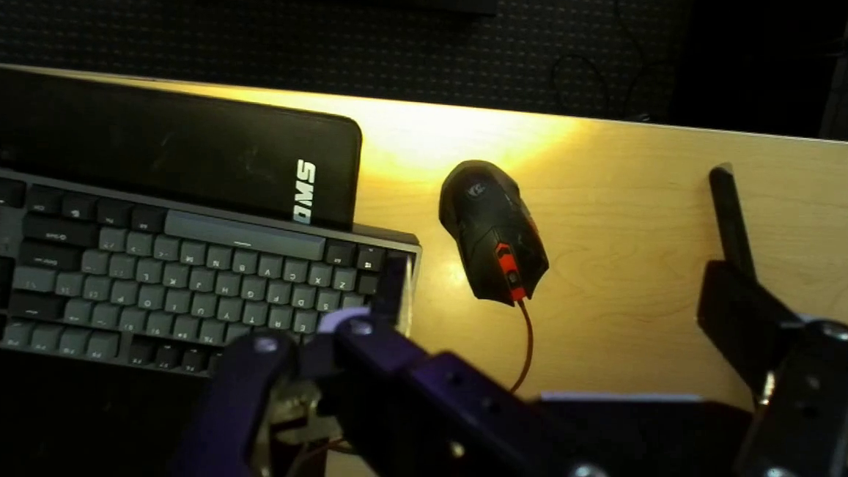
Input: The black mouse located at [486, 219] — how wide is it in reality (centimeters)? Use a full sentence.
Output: The width across the black mouse located at [486, 219] works out to 6.2 cm.
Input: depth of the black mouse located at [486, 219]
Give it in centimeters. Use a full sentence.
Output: The distance between the lens and the black mouse located at [486, 219] is 41.2 cm.
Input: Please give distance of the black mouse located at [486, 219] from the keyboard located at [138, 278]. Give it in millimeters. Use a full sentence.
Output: distance from the black mouse located at [486, 219] to the keyboard located at [138, 278] is roughly 257 mm
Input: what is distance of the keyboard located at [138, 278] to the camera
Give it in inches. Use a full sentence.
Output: The distance from the camera to the keyboard located at [138, 278] is 15.3 in.
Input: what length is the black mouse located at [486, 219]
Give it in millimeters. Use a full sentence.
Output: Lengthwise, the black mouse located at [486, 219] comes in at around 122 mm.
